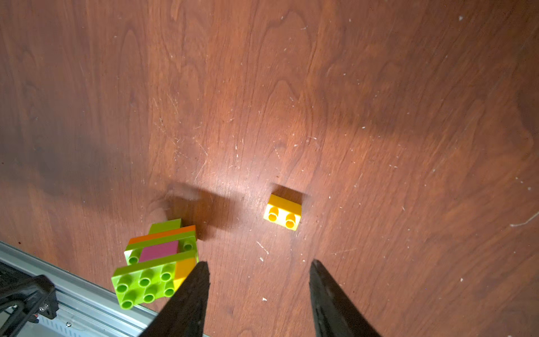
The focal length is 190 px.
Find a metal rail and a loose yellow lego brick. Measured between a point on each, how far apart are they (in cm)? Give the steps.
Metal rail: pixel (87, 306), depth ≈ 33.2 cm
Loose yellow lego brick: pixel (282, 216), depth ≈ 17.0 cm
Difference in the image plane ≈ 37.6 cm
Depth difference = 33.2 - 17.0 = 16.2 cm
Distance = sqrt(difference in the image plane^2 + depth difference^2) = sqrt(37.6^2 + 16.2^2) = 40.9 cm
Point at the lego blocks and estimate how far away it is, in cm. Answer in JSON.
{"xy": [154, 262], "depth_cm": 16.5}
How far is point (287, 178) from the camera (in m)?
0.181
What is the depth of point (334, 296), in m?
0.071
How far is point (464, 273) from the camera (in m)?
0.171
